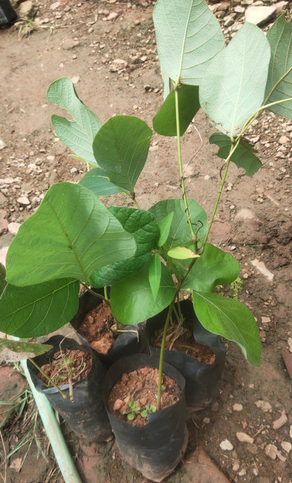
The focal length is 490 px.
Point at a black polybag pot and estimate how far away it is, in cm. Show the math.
Pixel: (158, 429)
Edge pixels: (133, 355), (161, 479)
Apparent span = √((161 - 133)² + (479 - 355)²) = 127 px
Physical span ≈ 16.2 cm
Distance = focal length × physical span / apparent span = 490 × 16.2 / 127 = 62.5 cm
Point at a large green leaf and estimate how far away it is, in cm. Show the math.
Pixel: (67, 239)
Edge pixels: (6, 262), (116, 219)
Apparent span = √((116 - 6)² + (262 - 219)²) = 118 px
Physical span ≈ 10.2 cm
Distance = focal length × physical span / apparent span = 490 × 10.2 / 118 = 42.4 cm
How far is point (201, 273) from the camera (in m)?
0.535
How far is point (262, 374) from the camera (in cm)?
73.8
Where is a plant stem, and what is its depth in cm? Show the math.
Pixel: (181, 173)
Edge pixels: (175, 84), (195, 253)
Apparent span = √((195 - 175)² + (253 - 84)²) = 170 px
Physical span ≈ 16.4 cm
Distance = focal length × physical span / apparent span = 490 × 16.4 / 170 = 47.3 cm
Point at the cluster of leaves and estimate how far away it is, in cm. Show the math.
Pixel: (137, 411)
Edge pixels: (123, 413), (156, 408)
Apparent span = √((156 - 123)² + (413 - 408)²) = 33 px
Physical span ≈ 4.2 cm
Distance = focal length × physical span / apparent span = 490 × 4.2 / 33 = 62.4 cm
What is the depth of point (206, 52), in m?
0.517
